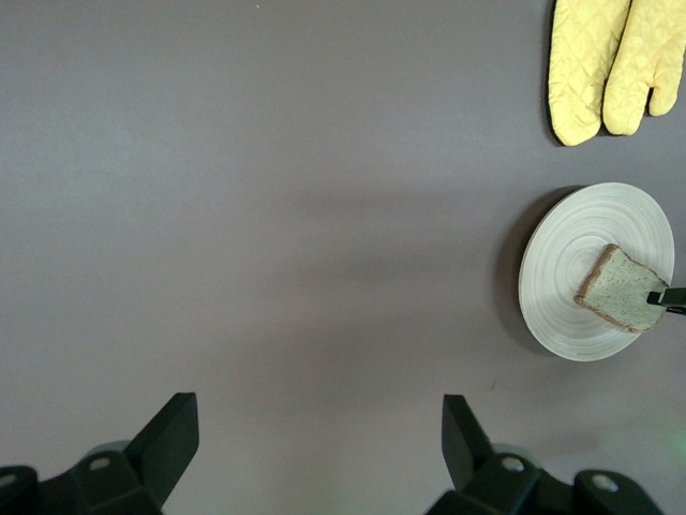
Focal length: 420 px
Going straight from the plate at <551, 281> to the mitts at <611, 64> covers 35 cm.
Measured point to point, the bread at <622, 289> and the surface at <117, 373> are 82 cm apart.
The estimated distance from the surface at <294, 24> to the surface at <384, 251> is 33 cm.
From the viewpoint of this photo, the bread at <622, 289> is 72 cm away.
